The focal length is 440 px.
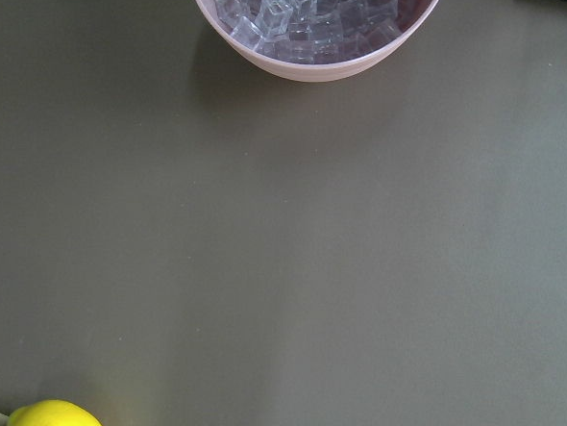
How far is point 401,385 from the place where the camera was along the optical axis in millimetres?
378

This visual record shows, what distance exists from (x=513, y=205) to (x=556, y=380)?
150 mm

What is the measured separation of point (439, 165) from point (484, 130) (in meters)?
0.052

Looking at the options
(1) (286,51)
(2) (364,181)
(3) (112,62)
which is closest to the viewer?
(1) (286,51)

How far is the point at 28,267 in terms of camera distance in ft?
1.350

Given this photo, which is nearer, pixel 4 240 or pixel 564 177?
pixel 564 177

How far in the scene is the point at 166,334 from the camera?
396 millimetres

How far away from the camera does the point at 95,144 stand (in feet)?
1.383

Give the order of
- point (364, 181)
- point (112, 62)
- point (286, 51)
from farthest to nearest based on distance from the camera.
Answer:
1. point (112, 62)
2. point (364, 181)
3. point (286, 51)

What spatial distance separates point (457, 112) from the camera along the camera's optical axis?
0.403 m

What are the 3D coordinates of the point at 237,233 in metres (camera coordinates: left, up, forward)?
(0.041, -0.018, 0.403)

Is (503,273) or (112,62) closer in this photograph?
(503,273)

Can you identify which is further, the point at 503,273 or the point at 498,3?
the point at 498,3

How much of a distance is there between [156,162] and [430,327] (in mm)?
287

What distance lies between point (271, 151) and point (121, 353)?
22.7cm

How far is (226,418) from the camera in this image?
1.261ft

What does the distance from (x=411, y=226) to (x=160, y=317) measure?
9.41 inches

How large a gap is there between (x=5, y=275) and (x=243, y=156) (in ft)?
0.817

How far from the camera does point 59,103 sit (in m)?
0.429

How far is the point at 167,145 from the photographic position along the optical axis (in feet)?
1.367

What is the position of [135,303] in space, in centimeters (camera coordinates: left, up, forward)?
(13.4, -8.2, 40.1)

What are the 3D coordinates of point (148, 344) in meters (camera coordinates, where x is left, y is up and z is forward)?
(0.121, -0.118, 0.396)

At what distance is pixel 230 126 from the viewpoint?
0.415 meters
